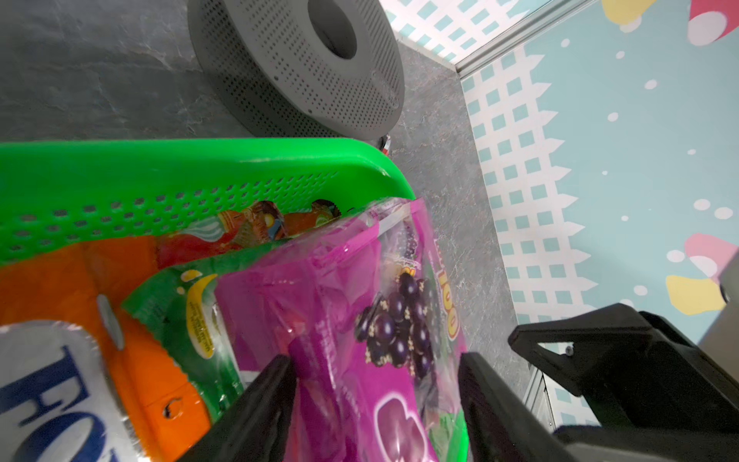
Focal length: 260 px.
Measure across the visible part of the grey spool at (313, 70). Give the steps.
True size ≈ 19.9 cm
Endpoints: (203, 70), (402, 70)
Size in the image = 402 - 203 = 199 px
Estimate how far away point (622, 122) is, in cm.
48.3
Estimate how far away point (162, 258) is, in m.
0.126
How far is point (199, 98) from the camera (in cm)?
20.8
